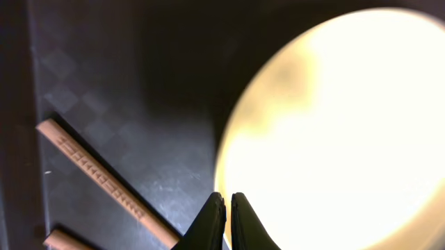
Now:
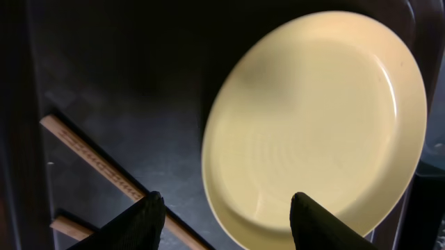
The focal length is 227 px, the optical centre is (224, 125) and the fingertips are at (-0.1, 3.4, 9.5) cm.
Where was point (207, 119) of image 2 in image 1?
[221, 138]
